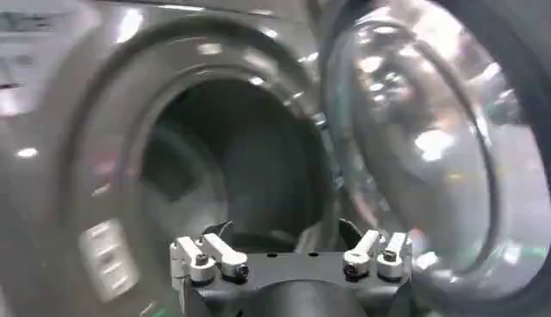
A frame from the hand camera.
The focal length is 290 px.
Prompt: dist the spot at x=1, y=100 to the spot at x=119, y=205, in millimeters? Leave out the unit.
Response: 161

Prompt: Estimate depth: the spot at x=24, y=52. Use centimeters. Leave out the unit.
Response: 31.4

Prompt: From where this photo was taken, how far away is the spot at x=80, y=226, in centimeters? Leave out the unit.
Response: 32.8

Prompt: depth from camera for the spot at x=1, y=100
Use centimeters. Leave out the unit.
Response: 29.6

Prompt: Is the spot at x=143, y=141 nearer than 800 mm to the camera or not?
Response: yes

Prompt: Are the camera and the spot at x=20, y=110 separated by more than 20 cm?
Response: yes

